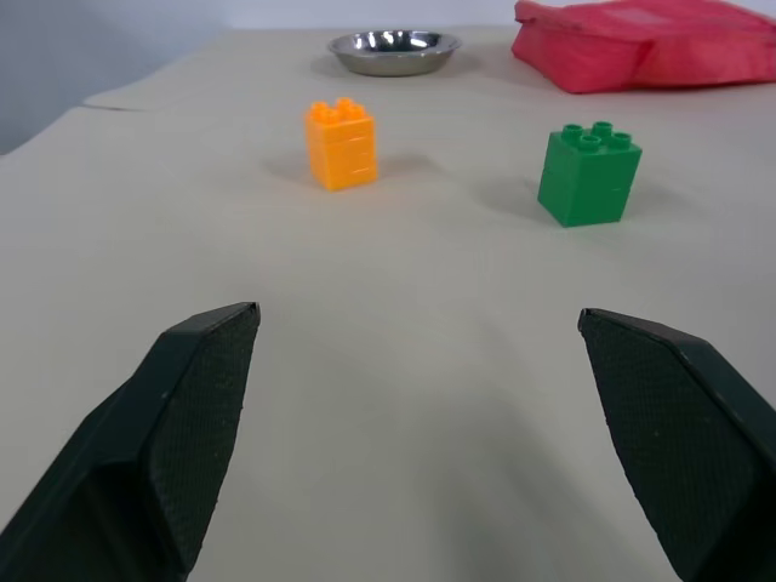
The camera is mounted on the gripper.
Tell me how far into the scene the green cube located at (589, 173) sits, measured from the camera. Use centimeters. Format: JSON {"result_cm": 22.2}
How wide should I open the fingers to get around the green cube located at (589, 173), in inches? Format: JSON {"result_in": 1.7}
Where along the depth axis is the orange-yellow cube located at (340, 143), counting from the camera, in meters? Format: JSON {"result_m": 0.267}
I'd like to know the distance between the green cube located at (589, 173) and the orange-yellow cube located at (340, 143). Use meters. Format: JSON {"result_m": 0.132}
